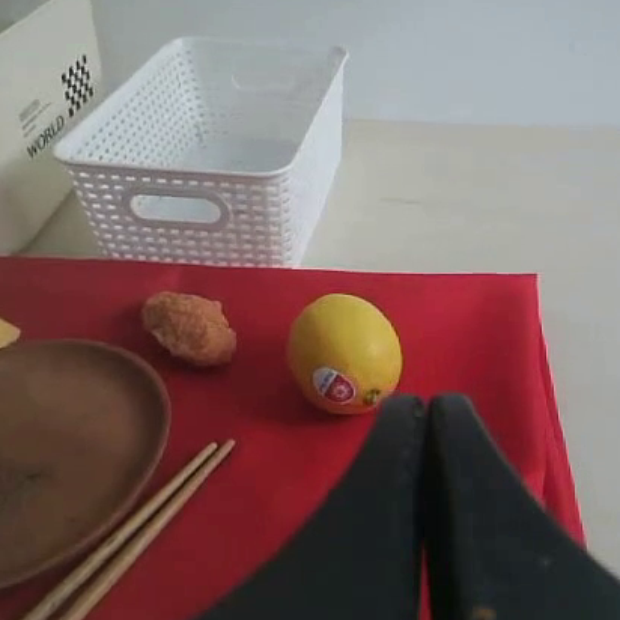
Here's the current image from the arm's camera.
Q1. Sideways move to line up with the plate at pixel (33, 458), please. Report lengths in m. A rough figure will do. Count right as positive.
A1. -0.18

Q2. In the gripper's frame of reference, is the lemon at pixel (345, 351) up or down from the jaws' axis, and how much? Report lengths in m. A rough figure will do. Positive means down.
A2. 0.10

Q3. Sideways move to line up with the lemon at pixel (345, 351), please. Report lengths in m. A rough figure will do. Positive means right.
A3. -0.04

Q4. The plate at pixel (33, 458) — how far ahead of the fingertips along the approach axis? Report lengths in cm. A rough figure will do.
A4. 20

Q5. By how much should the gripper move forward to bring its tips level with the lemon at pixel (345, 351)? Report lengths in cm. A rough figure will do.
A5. 22

